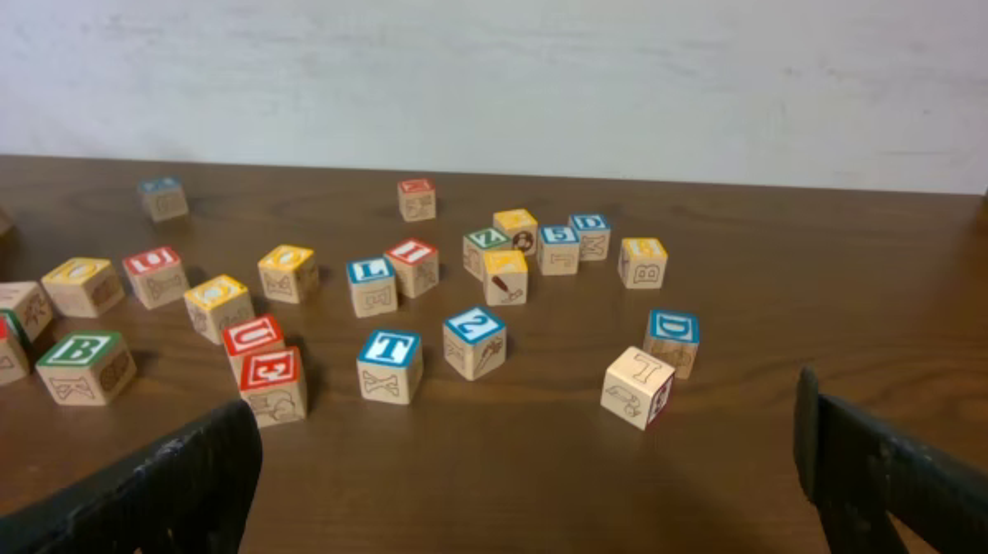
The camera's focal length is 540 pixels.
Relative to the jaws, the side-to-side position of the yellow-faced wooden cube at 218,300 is 0.199 m to the left.
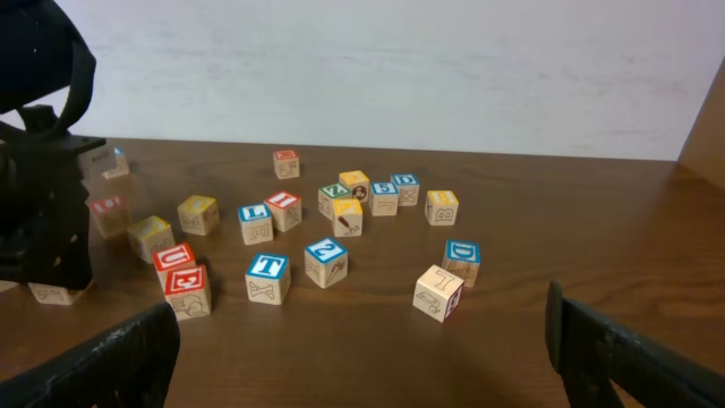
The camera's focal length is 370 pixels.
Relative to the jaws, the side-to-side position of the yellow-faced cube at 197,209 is 0.171 m to the left.
